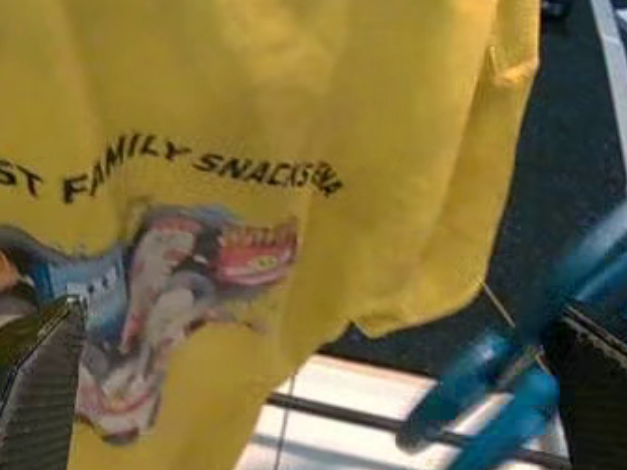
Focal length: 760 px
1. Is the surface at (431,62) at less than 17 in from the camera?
yes
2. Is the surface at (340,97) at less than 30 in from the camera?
yes
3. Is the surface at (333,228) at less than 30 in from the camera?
yes
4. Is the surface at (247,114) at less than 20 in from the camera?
yes
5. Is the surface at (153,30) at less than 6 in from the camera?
no
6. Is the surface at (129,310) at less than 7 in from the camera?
no
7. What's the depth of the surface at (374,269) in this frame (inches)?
16.7 in
